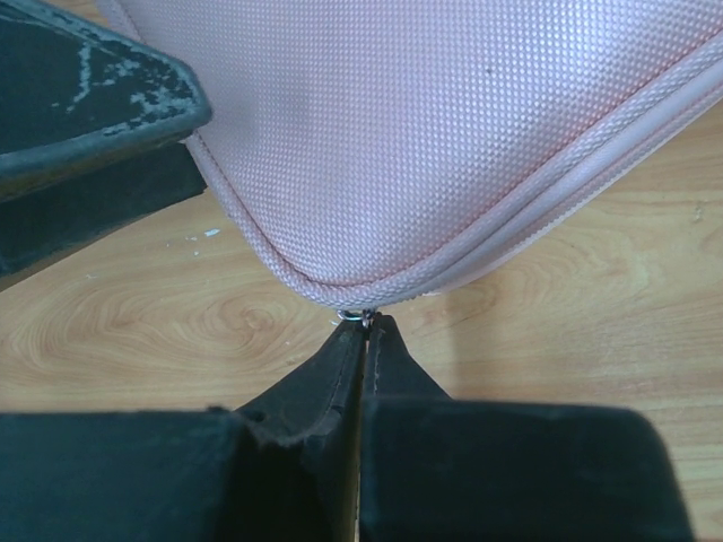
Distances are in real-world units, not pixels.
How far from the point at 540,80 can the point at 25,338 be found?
0.993ft

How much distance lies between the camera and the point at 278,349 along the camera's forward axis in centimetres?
23.0

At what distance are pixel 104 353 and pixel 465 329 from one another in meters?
0.19

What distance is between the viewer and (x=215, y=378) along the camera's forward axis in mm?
240

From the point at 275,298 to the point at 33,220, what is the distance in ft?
0.38

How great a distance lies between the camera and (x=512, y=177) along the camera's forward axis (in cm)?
10.2

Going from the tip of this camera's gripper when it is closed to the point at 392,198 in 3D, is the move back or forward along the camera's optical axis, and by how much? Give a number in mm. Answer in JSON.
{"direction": "back", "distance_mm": 41}

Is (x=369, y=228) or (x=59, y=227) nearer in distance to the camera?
(x=369, y=228)

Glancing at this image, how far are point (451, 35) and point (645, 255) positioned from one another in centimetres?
12.7

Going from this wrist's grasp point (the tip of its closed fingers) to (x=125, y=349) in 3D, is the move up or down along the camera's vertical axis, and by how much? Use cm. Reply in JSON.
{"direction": "down", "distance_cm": 2.4}

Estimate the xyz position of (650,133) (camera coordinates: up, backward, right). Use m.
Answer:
(0.029, -0.099, 0.061)

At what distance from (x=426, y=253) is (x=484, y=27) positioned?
0.05 metres

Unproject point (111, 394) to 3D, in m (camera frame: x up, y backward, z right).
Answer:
(-0.065, -0.260, -0.131)

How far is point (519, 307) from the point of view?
195 millimetres

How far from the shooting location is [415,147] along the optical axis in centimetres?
10.7

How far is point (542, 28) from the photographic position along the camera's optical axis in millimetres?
98

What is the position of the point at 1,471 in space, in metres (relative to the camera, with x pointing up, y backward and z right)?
(-0.013, -0.033, -0.024)

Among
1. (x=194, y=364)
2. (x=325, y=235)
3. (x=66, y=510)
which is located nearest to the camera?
(x=66, y=510)

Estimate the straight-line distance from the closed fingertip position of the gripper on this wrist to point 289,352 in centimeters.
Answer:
8.8

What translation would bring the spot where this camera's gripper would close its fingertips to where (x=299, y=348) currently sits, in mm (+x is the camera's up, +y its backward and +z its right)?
(-19, -77, -29)

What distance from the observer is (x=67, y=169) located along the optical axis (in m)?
0.09

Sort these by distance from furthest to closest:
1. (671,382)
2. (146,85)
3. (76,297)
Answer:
(76,297), (671,382), (146,85)

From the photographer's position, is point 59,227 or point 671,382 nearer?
point 59,227

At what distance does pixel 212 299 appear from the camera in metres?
0.24

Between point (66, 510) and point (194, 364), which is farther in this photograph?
point (194, 364)

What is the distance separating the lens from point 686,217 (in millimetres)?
177

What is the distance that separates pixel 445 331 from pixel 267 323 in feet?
0.28
